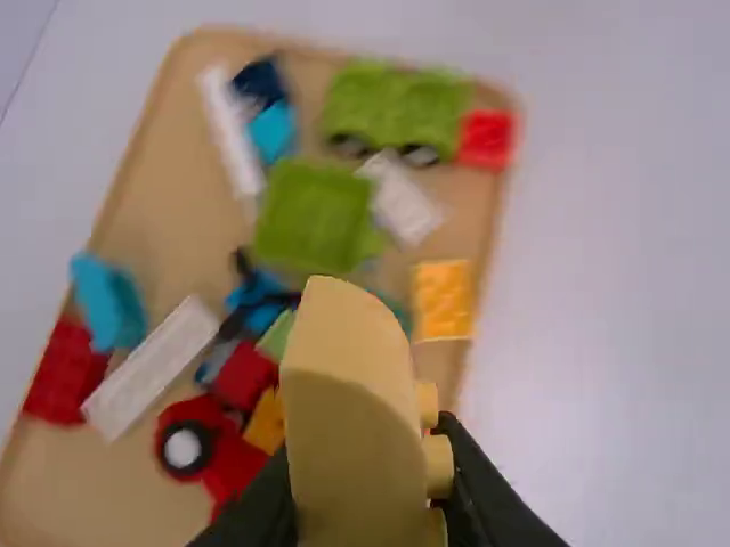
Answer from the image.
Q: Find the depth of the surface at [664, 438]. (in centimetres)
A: roughly 26.8cm
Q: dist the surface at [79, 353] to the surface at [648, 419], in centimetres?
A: roughly 36.0cm
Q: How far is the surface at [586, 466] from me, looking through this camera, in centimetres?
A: roughly 26.8cm
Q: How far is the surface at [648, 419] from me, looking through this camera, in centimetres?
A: roughly 27.1cm
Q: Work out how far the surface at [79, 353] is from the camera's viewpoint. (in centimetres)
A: roughly 28.2cm
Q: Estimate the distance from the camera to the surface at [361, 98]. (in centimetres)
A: roughly 30.0cm
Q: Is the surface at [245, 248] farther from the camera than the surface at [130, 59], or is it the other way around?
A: the surface at [130, 59]
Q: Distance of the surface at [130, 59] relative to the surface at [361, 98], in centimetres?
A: roughly 20.1cm
